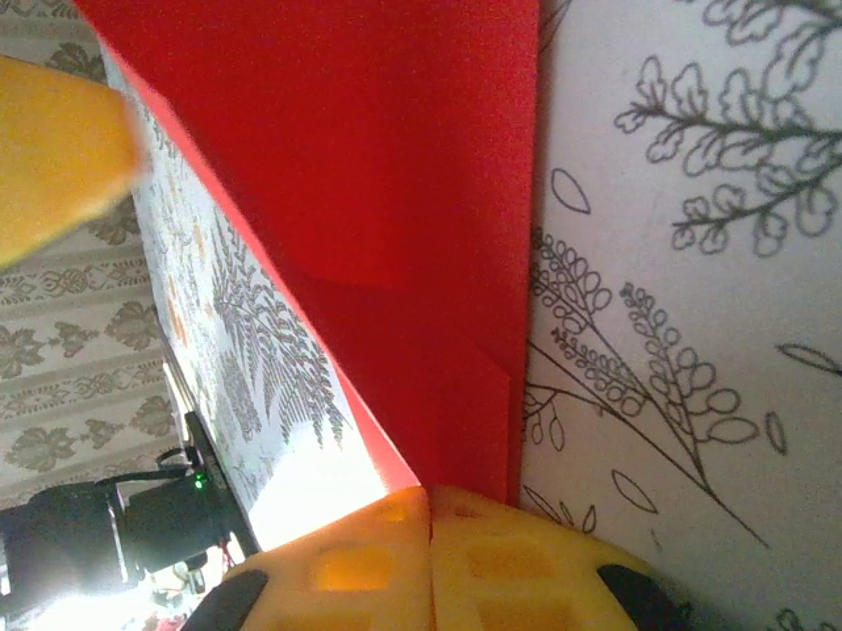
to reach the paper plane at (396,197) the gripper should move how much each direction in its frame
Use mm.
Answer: Left: 5 mm / up: 56 mm / forward: 5 mm
